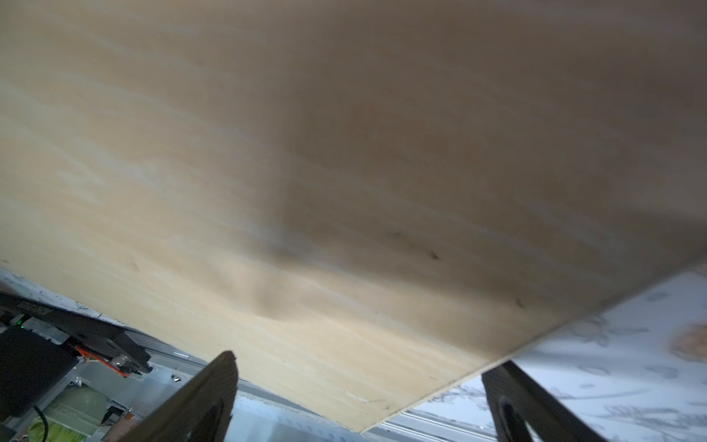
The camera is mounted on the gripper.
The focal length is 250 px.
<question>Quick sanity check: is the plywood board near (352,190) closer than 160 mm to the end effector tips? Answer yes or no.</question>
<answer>Yes</answer>
